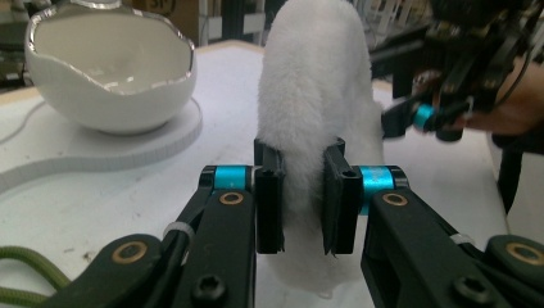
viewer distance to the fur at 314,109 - 10cm
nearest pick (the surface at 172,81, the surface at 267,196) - the surface at 267,196
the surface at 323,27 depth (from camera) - 12cm
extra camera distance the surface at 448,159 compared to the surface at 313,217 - 26cm
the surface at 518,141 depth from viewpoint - 26cm
